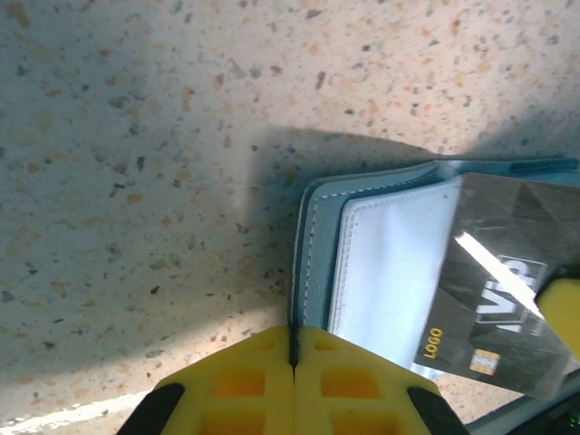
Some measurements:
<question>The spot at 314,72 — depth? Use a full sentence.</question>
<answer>In this image, the depth of the spot at 314,72 is roughly 84 mm.</answer>
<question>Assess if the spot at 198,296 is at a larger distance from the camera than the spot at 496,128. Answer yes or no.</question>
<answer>no</answer>
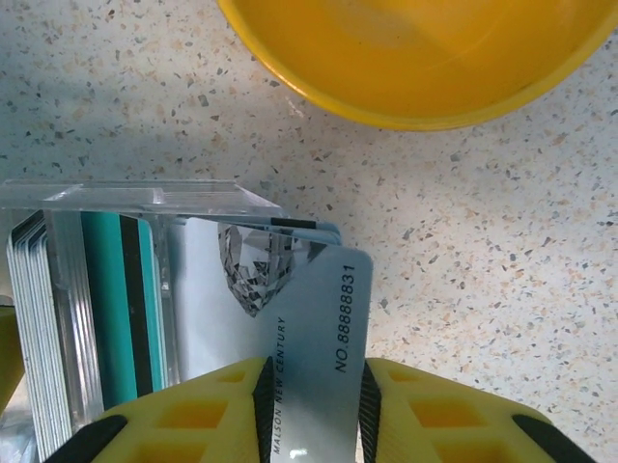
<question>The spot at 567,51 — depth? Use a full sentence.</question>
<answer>In this image, the depth of the spot at 567,51 is roughly 95 mm.</answer>
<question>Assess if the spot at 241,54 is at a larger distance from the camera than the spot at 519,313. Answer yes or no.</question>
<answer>no</answer>
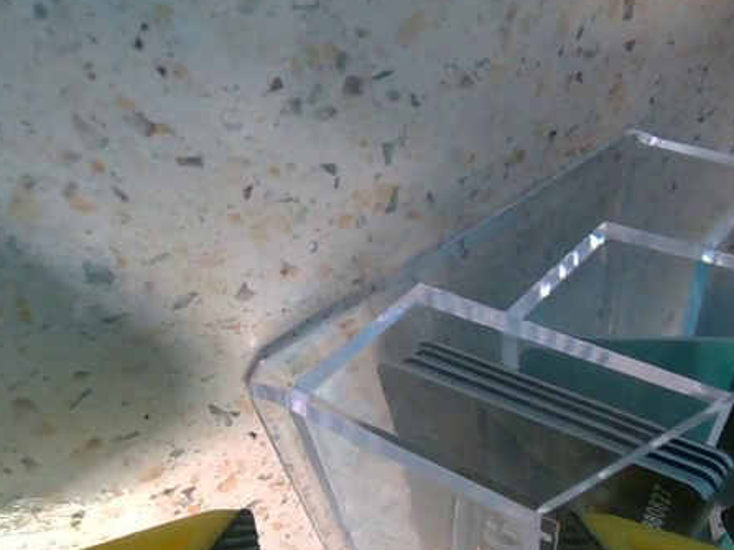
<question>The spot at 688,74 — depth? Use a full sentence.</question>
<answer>In this image, the depth of the spot at 688,74 is roughly 136 mm.</answer>
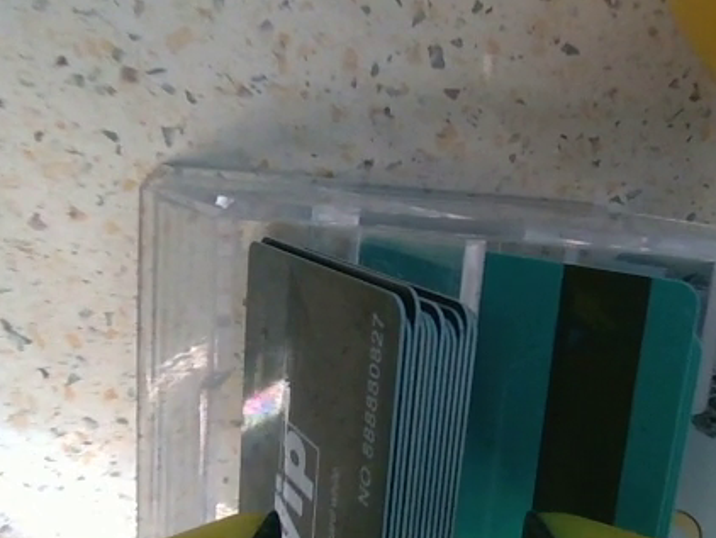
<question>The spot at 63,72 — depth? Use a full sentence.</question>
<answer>In this image, the depth of the spot at 63,72 is roughly 126 mm.</answer>
